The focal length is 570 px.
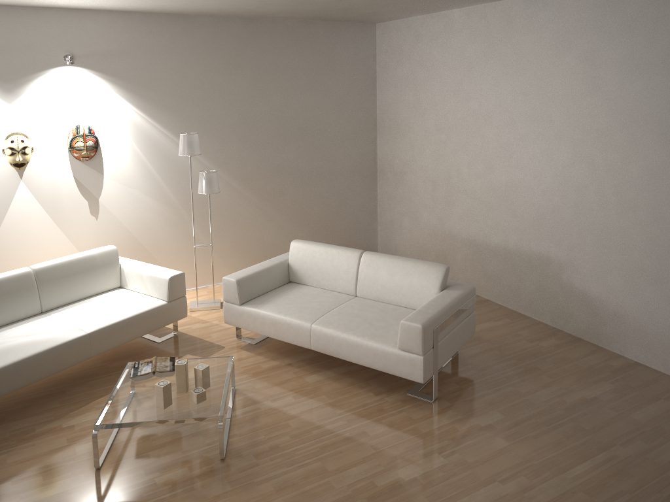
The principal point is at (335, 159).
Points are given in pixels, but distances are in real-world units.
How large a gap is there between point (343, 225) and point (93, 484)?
13.6 feet

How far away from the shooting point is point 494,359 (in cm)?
432

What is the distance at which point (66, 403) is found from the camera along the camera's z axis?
12.5 feet

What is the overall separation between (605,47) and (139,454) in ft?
13.6

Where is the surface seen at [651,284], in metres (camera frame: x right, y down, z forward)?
(2.27, 0.89, 4.10)

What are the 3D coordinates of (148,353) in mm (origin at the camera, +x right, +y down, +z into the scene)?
(-1474, 1531, 4521)

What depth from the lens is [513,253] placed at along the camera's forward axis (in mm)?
5206

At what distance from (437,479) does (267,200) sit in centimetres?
373

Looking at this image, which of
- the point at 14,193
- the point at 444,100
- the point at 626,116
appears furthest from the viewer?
the point at 444,100

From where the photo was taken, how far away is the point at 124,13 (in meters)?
5.36

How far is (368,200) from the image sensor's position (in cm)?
698

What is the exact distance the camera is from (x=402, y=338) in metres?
3.66

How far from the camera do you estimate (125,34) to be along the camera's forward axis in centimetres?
538

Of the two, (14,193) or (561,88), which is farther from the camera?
(14,193)

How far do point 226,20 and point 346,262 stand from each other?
283 centimetres

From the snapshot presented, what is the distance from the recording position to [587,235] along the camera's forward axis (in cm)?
453

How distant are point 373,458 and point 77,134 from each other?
12.3ft

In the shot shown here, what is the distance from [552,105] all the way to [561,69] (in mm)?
300

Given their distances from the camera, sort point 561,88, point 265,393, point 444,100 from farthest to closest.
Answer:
point 444,100
point 561,88
point 265,393

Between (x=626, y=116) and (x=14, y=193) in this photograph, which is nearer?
(x=626, y=116)

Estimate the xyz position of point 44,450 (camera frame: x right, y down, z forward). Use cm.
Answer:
(-169, 169, 332)

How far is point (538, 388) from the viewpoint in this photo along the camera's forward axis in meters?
3.90

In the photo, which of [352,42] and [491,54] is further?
[352,42]
